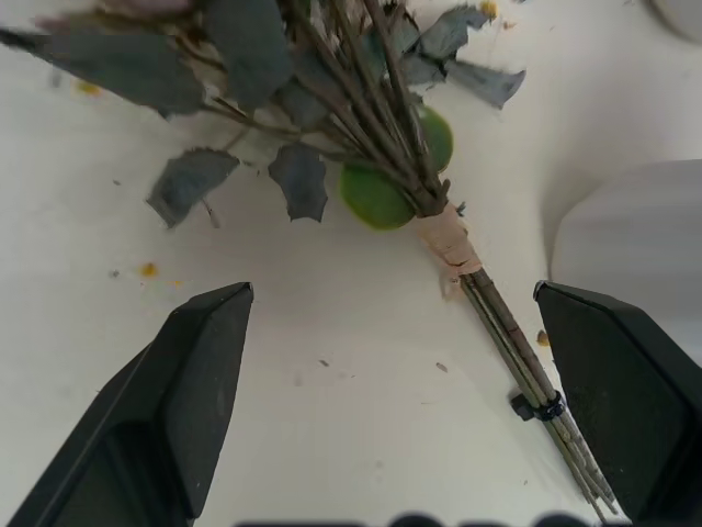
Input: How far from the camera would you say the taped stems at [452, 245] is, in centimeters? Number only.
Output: 15.5
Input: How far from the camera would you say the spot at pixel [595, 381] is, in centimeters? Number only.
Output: 8.0
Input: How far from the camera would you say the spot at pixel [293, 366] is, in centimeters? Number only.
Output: 15.6
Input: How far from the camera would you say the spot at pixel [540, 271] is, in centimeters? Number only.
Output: 18.2
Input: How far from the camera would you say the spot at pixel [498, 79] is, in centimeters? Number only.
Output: 17.9
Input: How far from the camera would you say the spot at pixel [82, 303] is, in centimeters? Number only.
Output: 13.9
